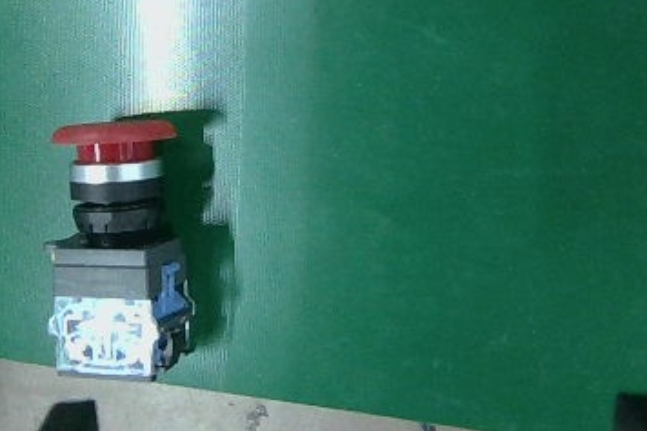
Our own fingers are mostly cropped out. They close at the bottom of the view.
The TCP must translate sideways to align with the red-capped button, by 7.2 centimeters to the left.
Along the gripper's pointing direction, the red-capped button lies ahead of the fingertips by 11.5 centimeters.
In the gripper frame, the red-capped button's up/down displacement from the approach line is 3.6 centimeters up.
